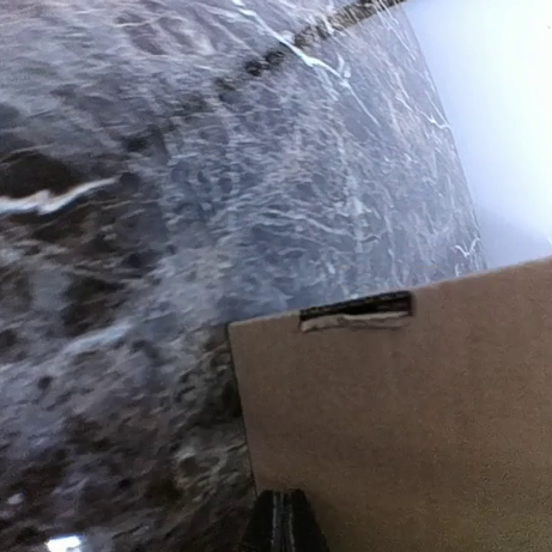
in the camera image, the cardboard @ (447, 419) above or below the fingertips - Above.
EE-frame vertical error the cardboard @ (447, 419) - Up 0.040m.
